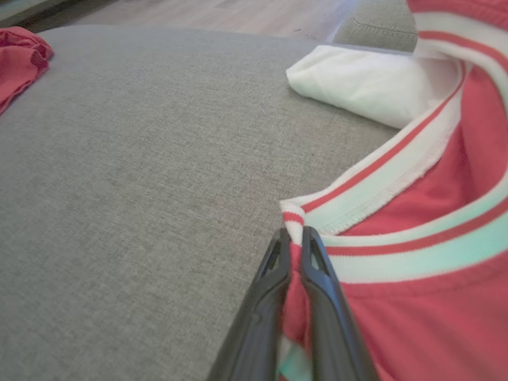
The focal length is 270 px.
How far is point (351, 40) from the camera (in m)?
0.397
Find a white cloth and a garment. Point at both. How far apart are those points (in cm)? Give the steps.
White cloth: pixel (386, 86), depth ≈ 14.0 cm
Garment: pixel (479, 224), depth ≈ 9.4 cm
Gap in the image plane ≈ 7.2 cm
Depth gap = 14.0 − 9.4 = 4.6 cm
Straight-line distance = √(gap in the image plane² + depth gap²) = √(7.2² + 4.6²) = 8.5 cm
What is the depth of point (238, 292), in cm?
9.8
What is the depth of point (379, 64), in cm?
14.7
